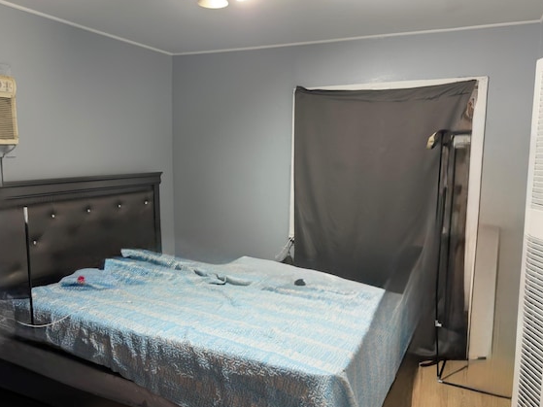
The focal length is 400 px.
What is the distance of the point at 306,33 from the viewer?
8.12 feet

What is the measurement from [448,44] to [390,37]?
0.33 meters

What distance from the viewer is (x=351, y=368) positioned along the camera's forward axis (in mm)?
1489

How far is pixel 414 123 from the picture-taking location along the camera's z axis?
2482 millimetres

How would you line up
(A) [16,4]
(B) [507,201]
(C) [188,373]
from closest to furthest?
(C) [188,373] → (A) [16,4] → (B) [507,201]

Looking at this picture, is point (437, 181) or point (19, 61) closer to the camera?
point (19, 61)

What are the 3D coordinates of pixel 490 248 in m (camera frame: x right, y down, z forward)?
(1.28, 0.26, 2.42)

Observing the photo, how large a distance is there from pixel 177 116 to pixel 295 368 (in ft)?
7.52

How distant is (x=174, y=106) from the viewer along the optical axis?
315 centimetres

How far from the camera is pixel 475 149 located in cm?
239

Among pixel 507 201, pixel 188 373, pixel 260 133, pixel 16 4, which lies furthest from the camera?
pixel 260 133

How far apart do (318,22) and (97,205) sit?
1.70 m

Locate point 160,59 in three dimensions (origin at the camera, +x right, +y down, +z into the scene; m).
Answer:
(-0.83, -1.08, 2.99)

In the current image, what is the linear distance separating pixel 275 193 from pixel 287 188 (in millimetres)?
100

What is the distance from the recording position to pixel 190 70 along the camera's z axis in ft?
10.0

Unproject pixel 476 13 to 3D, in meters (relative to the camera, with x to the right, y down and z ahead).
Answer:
(1.06, -0.98, 2.10)

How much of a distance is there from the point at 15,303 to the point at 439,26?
257 cm

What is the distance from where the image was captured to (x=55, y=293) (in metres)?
2.05

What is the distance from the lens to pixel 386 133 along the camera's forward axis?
2.55 meters

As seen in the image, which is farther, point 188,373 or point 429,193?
point 429,193

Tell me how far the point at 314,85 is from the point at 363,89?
1.11ft

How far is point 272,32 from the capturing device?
2.46 meters
